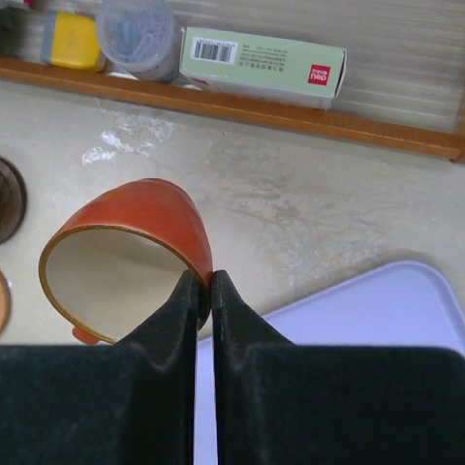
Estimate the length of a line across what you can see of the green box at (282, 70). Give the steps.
Real size ≈ 11.4 cm
Opposite edges: (180, 53), (342, 80)
Apparent size = sqrt((342 - 180)^2 + (80 - 53)^2) = 164 px
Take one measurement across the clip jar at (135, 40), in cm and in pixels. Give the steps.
Real size ≈ 6.2 cm
Opposite edges: (99, 40), (179, 40)
Apparent size = 179 - 99 = 80 px
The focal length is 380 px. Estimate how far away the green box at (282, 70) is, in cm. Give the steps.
Distance from the camera = focal length * real size / apparent size = 380 * 11.4 / 164 = 26.4 cm
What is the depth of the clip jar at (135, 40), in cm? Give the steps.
Distance from the camera = focal length * real size / apparent size = 380 * 6.2 / 80 = 29.4 cm
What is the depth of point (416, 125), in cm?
29.8
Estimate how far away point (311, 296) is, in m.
0.313
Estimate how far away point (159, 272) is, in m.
0.168
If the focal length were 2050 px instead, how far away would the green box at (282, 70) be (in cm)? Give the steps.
Distance from the camera = focal length * real size / apparent size = 2050 * 11.4 / 164 = 142.5 cm
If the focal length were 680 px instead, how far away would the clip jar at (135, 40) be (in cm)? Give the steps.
Distance from the camera = focal length * real size / apparent size = 680 * 6.2 / 80 = 52.7 cm
